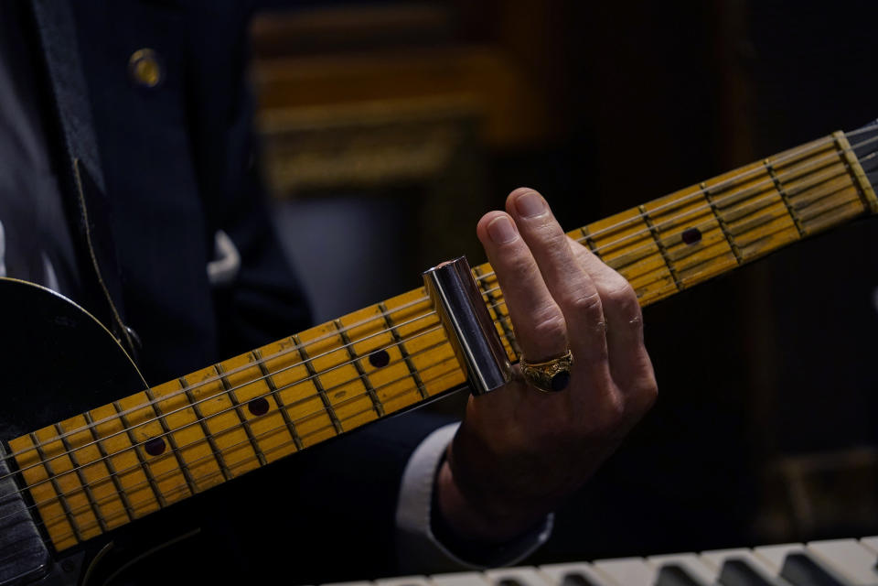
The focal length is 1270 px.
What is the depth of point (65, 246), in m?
0.69
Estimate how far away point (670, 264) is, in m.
0.58
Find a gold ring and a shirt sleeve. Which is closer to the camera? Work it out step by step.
Gold ring: at (549, 373), depth ≈ 57.3 cm
Shirt sleeve: at (420, 518), depth ≈ 71.1 cm
Depths: 57.3 < 71.1
Closer to the camera: gold ring
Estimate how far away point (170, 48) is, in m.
0.75
